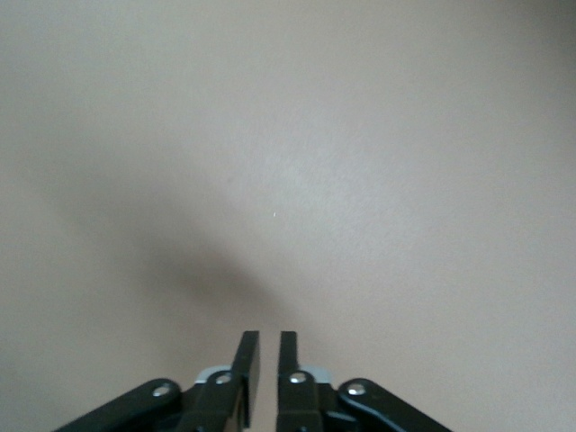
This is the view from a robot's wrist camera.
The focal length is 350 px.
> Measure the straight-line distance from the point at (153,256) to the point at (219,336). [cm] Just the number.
8.7
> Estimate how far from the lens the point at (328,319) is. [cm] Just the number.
29.8
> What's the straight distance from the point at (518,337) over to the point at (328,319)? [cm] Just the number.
17.4
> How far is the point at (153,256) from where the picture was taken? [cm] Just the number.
29.0
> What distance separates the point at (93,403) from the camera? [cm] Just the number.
28.9
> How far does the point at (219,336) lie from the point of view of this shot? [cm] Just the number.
29.4
